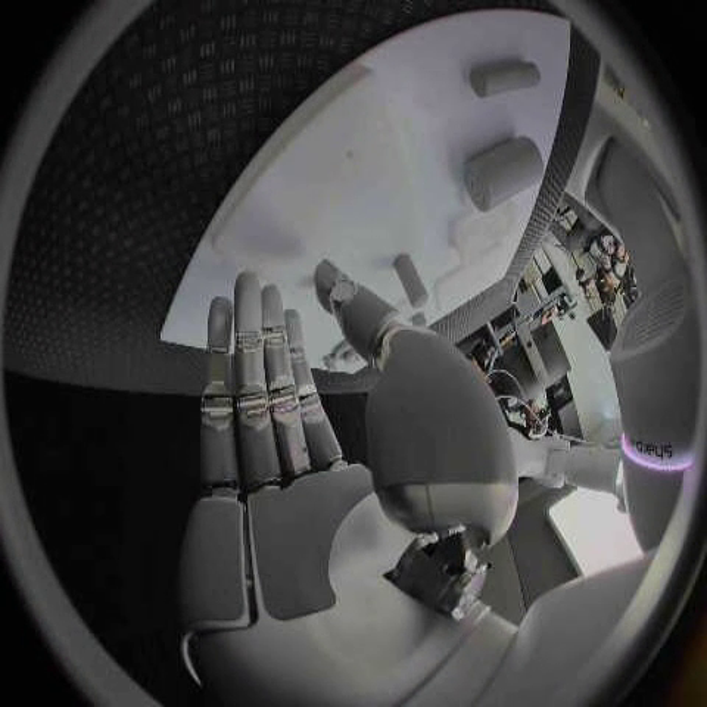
Depth-wise, the spot at pixel (x=421, y=196) exceeds the spot at pixel (x=220, y=159) by 53 mm.
In camera coordinates, the spot at pixel (x=312, y=218) has a depth of 105 mm.
The spot at pixel (x=189, y=215) lies at roughly 83 mm from the camera.
